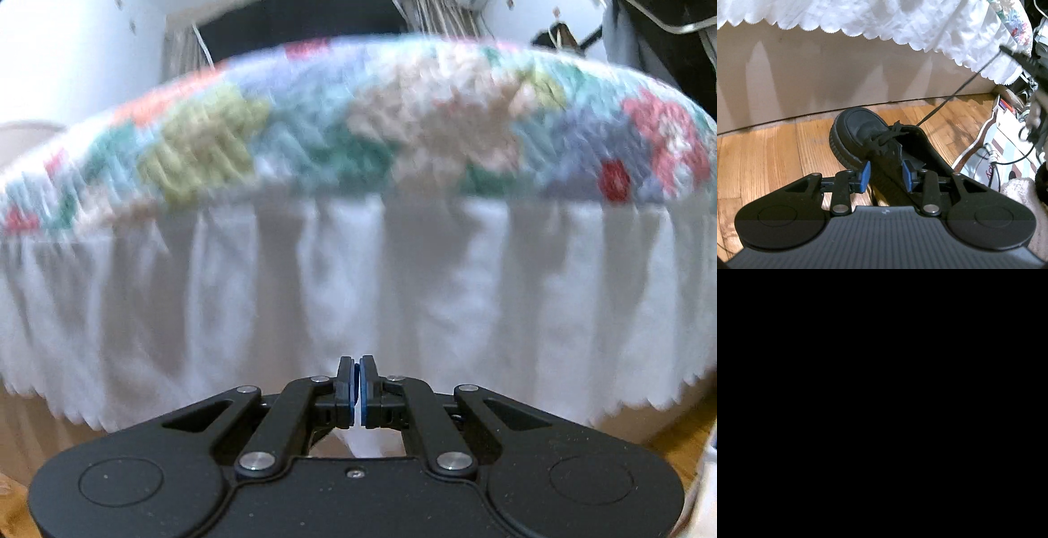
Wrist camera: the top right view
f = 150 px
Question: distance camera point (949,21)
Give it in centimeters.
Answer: about 26.8cm

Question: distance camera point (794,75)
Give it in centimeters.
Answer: about 23.6cm

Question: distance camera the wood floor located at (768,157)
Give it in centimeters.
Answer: about 23.2cm

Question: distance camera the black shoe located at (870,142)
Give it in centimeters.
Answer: about 21.5cm

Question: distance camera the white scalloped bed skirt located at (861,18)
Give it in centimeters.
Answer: about 19.1cm

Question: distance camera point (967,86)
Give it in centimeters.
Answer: about 58.6cm

